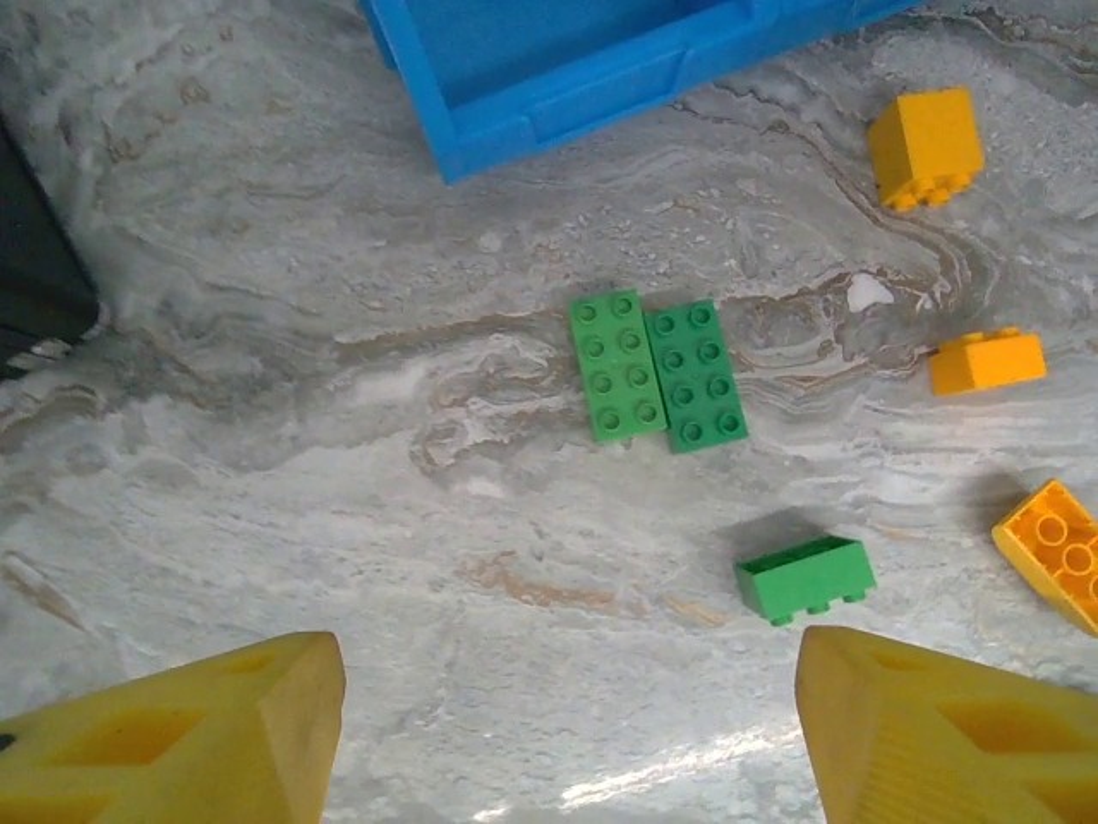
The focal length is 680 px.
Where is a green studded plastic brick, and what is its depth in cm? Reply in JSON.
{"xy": [608, 321], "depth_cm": 29.7}
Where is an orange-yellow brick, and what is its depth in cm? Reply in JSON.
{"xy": [923, 141], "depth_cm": 29.2}
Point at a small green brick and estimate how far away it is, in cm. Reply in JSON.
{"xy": [699, 393], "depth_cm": 29.5}
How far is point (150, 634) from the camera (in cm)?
30.5
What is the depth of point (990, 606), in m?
0.302
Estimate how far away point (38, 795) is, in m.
0.058
